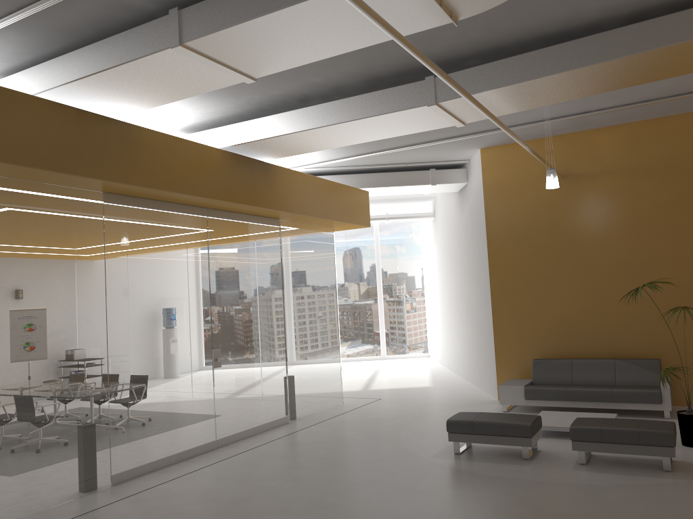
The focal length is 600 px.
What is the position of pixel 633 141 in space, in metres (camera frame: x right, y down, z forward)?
(4.60, -1.89, 9.62)

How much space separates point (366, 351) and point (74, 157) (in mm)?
13602

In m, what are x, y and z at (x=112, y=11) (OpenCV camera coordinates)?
(-2.03, -2.14, 5.19)

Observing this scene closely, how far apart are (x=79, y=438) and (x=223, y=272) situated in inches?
118

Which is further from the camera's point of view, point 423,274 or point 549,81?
point 423,274

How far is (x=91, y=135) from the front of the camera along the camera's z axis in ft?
20.2

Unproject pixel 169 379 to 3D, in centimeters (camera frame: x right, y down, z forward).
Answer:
(-221, 150, 748)

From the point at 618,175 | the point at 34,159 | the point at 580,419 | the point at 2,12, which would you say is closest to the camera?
the point at 2,12

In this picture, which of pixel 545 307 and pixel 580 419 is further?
pixel 545 307

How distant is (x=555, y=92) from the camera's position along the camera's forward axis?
6.55m

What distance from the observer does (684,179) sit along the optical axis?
9.25m

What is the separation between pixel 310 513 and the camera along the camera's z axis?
17.8ft

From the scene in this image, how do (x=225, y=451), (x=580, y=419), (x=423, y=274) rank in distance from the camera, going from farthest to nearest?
(x=423, y=274) → (x=225, y=451) → (x=580, y=419)

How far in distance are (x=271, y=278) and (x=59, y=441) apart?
13.5 feet

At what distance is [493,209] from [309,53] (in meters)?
6.19

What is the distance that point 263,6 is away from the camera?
4.58 m

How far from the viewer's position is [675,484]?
5.64m

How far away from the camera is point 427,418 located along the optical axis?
9315mm

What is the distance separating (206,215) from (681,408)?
7.56 meters

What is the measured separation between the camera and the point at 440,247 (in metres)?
15.6

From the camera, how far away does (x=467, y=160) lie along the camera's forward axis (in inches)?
461

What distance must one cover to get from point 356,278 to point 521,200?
8.87 metres

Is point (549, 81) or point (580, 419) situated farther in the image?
point (580, 419)
